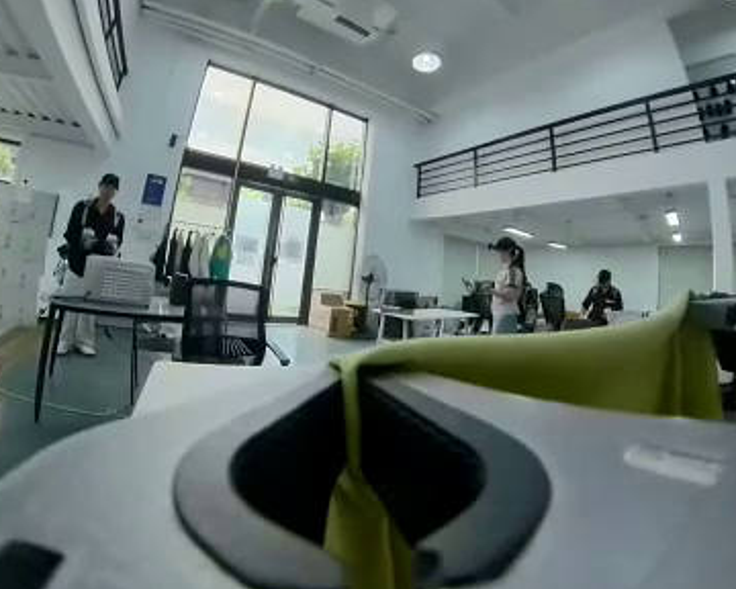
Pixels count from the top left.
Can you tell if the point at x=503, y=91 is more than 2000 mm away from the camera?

yes

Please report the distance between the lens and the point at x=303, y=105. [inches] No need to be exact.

195 in

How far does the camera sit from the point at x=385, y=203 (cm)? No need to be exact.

605 cm

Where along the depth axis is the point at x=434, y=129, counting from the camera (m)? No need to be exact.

6.08 m

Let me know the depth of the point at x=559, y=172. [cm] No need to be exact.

407 cm

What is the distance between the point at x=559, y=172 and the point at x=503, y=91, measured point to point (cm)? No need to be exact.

206 cm

